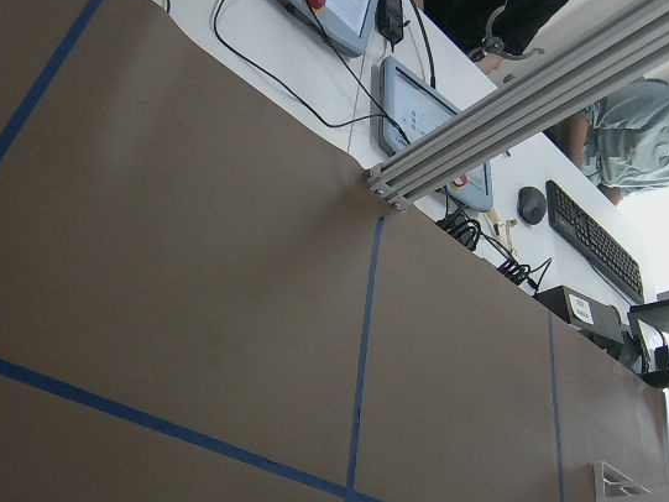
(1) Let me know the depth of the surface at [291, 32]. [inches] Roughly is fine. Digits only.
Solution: 37
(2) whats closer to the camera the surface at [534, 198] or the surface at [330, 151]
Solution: surface at [330, 151]
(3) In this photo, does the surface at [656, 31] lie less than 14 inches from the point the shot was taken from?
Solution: No
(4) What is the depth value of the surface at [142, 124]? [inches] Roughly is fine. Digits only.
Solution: 22
